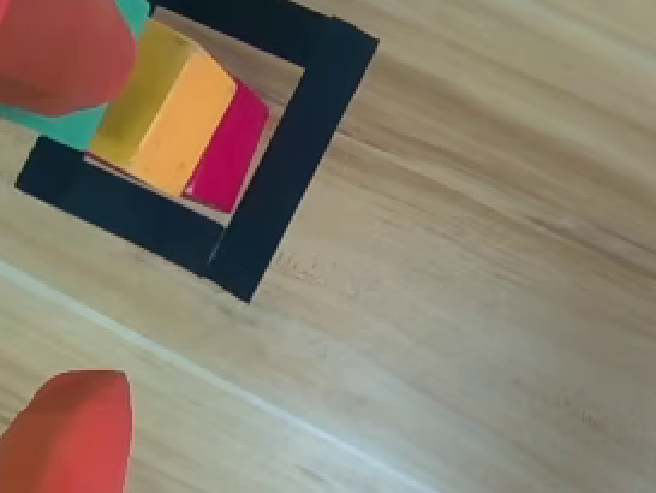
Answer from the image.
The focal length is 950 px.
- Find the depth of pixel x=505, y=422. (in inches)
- approximately 12.2 inches
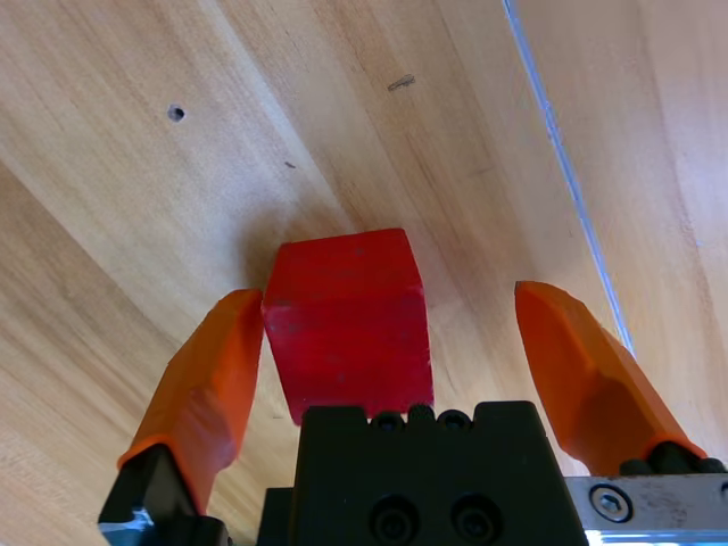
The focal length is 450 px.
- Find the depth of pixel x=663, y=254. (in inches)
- approximately 5.9 inches
